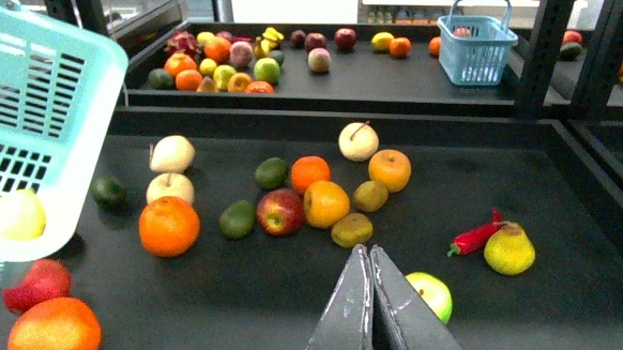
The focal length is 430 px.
**Question:** How far away from the fingertips is the lemon at <16, 217>, in mm?
**Answer:** approx. 444 mm

